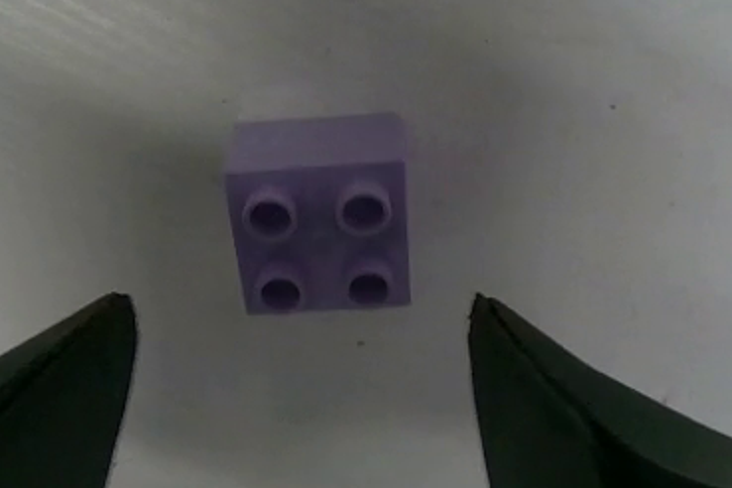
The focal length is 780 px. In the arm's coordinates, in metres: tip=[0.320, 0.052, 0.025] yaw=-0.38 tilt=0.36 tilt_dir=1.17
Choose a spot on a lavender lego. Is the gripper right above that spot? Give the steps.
Lavender lego: pixel (318, 195)
Going straight down, the gripper lands at: (301, 312)
Gap right in the picture ≈ 0.004 m
Gap up in the picture ≈ 0.027 m
Picture right, in the arm's axes = (cos(yaw), sin(yaw)) = (cos(-0.38), sin(-0.38)) = (0.929, -0.371)
Picture up, in the arm's axes = (-sin(yaw), cos(yaw)) = (0.371, 0.929)
Move = gap right × picture right + gap up × picture up = 0.004 × (0.929, -0.371) + 0.027 × (0.371, 0.929) = (0.014, 0.024) m
Target = tip + move = (0.320, 0.052) + (0.014, 0.024) = (0.334, 0.076) m
Distance to move = √(0.014² + 0.024²) = 0.028 m
Lined up (within 0.02 m)? 0.028 ≥ 0.02, so no
